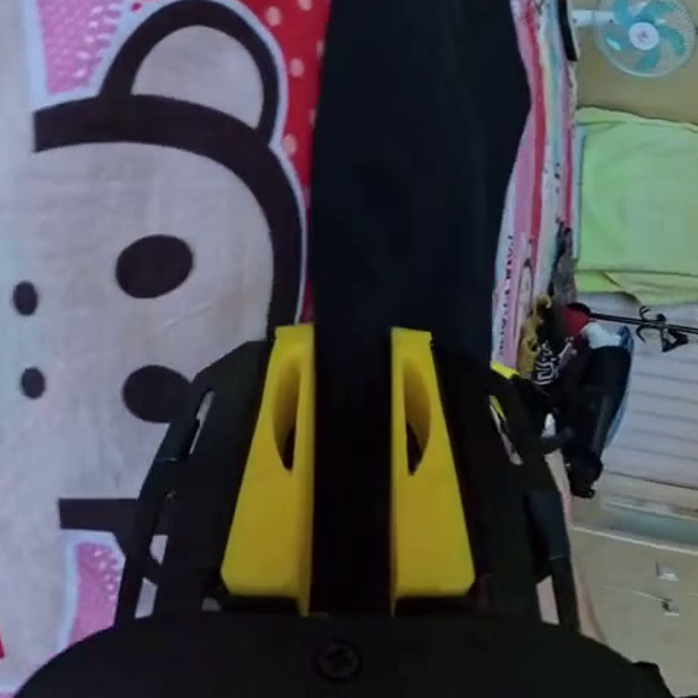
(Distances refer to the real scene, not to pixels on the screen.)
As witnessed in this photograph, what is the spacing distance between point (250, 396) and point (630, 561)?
1.684 metres

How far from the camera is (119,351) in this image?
0.284 feet

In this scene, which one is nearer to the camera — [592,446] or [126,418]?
[126,418]

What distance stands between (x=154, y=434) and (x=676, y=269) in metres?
2.045

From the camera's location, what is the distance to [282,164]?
0.117 m

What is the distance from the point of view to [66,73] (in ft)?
0.201

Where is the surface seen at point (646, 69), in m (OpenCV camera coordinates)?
(0.828, -0.779, 0.795)

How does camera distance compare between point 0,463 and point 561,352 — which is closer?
point 0,463

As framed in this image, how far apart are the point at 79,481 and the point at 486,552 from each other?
0.088 meters

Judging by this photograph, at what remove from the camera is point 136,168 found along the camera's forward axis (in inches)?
3.18

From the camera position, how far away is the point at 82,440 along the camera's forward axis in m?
0.081

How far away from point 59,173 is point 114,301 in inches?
1.21

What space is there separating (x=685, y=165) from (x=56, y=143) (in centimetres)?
212.9

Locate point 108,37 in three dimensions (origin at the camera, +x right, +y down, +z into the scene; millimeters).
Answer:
(-54, -68, 65)

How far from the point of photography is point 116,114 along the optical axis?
7.3 cm

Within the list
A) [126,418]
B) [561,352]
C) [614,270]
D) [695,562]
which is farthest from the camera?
[614,270]

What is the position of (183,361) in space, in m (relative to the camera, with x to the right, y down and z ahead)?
(-0.043, 0.003, 0.102)

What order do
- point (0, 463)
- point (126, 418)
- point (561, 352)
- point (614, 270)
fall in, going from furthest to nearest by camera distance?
point (614, 270) → point (561, 352) → point (126, 418) → point (0, 463)

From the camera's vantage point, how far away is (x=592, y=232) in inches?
62.28

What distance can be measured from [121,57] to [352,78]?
8.8cm

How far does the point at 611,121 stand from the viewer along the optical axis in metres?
1.429

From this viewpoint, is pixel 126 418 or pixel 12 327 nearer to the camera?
pixel 12 327

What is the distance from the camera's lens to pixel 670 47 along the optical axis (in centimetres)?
69.3
